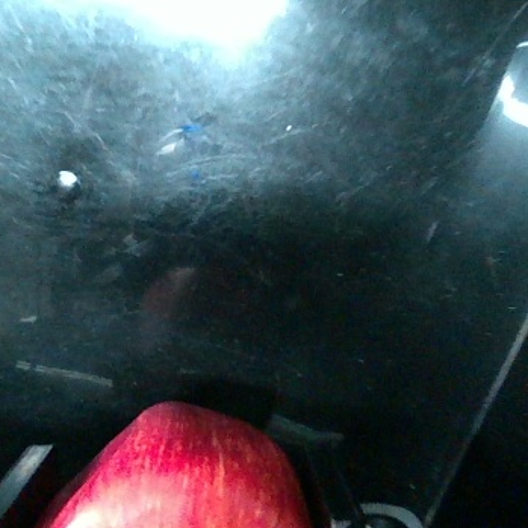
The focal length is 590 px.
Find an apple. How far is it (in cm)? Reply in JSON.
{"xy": [188, 513], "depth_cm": 11.7}
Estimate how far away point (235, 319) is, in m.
0.183
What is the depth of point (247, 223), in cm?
17.5
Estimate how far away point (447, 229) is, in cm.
17.7
